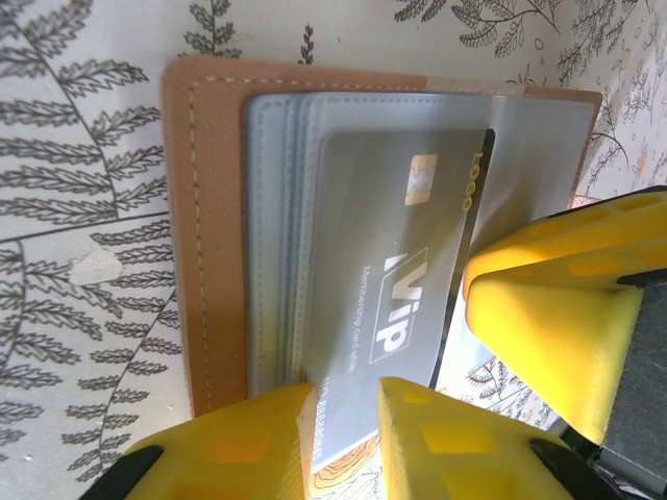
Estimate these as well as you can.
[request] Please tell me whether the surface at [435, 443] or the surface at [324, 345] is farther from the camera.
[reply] the surface at [324, 345]
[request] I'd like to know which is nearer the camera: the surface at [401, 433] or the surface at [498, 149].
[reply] the surface at [401, 433]
